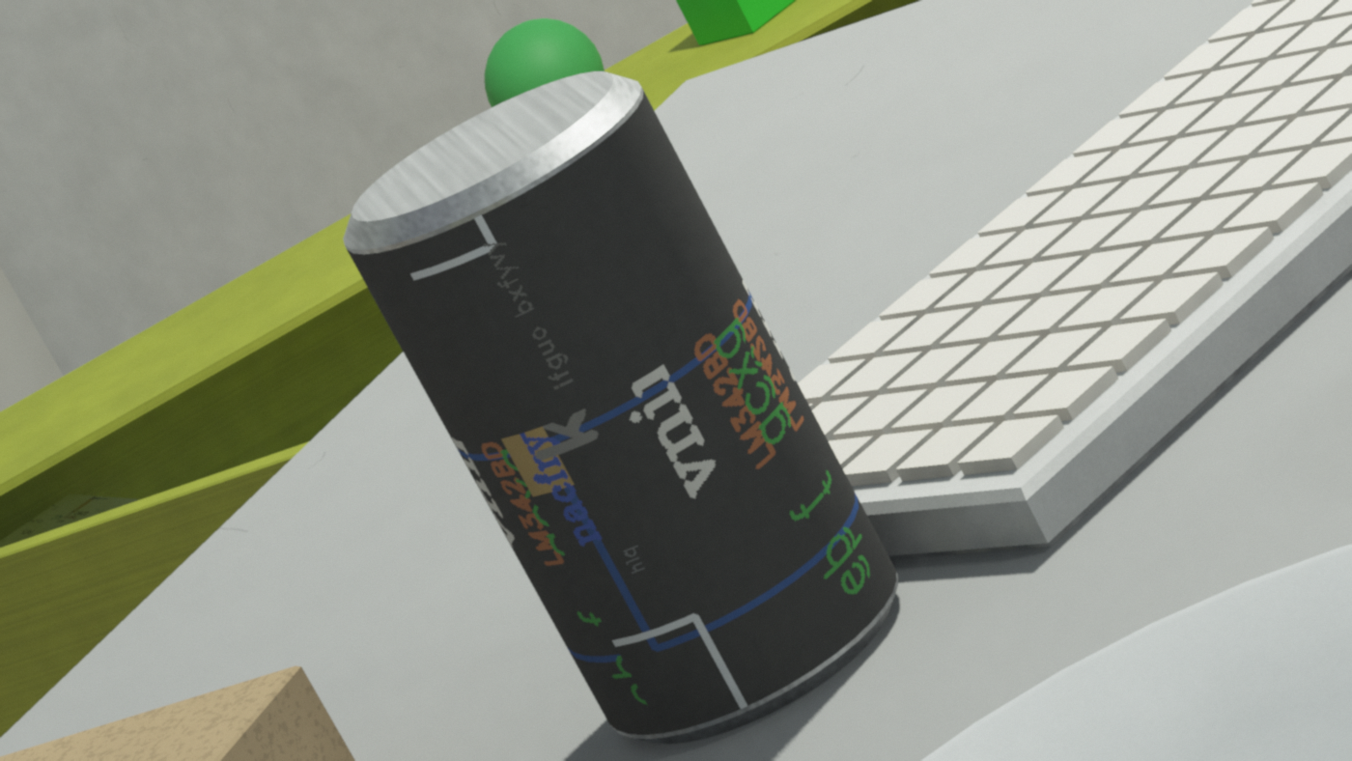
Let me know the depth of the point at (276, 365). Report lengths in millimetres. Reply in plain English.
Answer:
Roughly 2499 mm from the viewpoint.
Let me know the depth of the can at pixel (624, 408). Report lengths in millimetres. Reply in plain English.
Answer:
Roughly 835 mm from the viewpoint.
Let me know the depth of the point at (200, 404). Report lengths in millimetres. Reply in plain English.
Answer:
Roughly 2493 mm from the viewpoint.
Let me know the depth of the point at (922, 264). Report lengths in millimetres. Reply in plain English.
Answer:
Roughly 1084 mm from the viewpoint.
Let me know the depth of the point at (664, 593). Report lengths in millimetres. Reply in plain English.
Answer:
Roughly 846 mm from the viewpoint.
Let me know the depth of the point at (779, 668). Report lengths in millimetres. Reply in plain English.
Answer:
Roughly 852 mm from the viewpoint.
